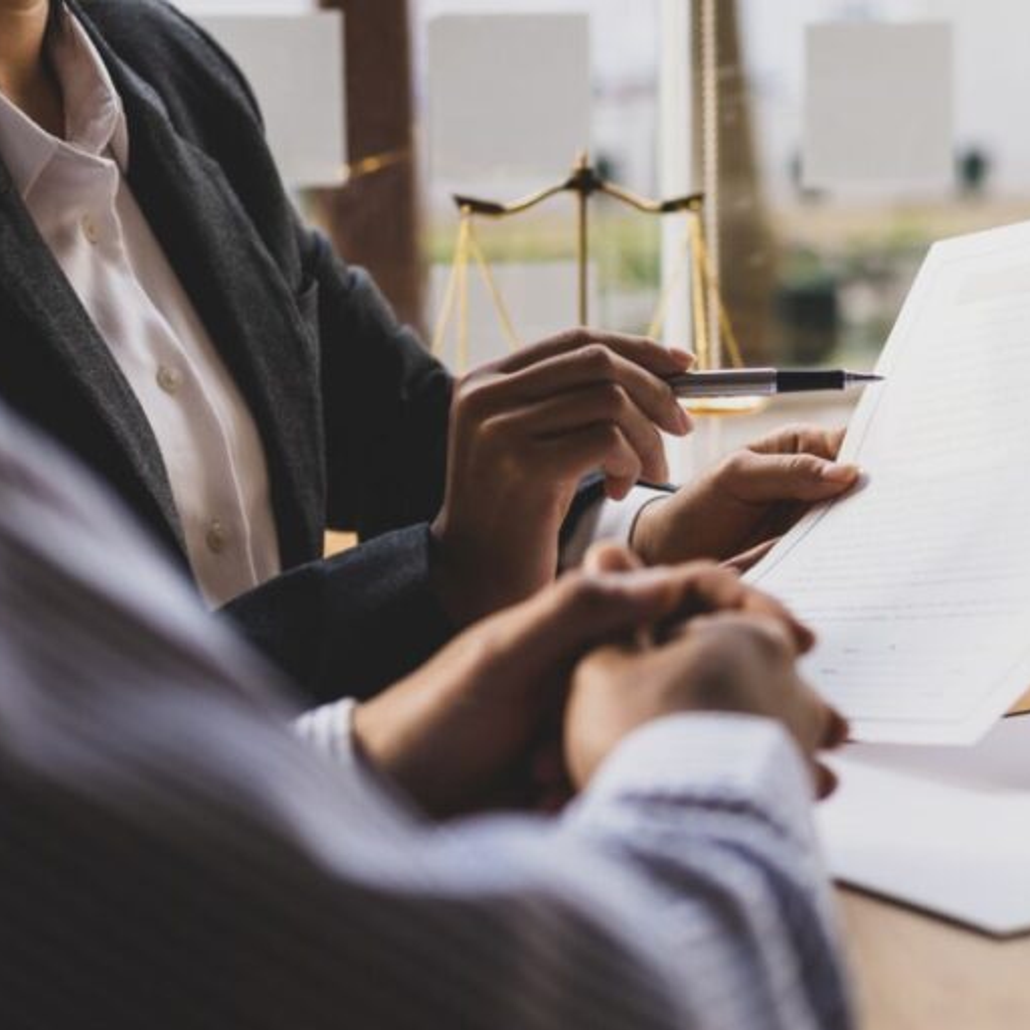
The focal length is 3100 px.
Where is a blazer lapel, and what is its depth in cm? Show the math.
Pixel: (234, 304)
Opposite edges: (85, 23), (318, 554)
Span in pixels = sqrt((318 - 85)^2 + (554 - 23)^2) = 580 px
True span: about 30.9 cm
Distance from the camera = focal length * true span / span in pixels = 3100 * 30.9 / 580 = 165.2 cm
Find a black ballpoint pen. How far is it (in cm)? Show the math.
Pixel: (765, 381)
Opposite edges: (668, 383), (880, 379)
Span in pixels = sqrt((880 - 668)^2 + (383 - 379)^2) = 212 px
True span: about 10.0 cm
Distance from the camera = focal length * true span / span in pixels = 3100 * 10.0 / 212 = 146.2 cm
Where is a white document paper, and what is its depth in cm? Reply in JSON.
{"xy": [1022, 445], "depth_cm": 129.6}
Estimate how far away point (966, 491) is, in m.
1.30
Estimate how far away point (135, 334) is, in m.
1.60
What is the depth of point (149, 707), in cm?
88.6
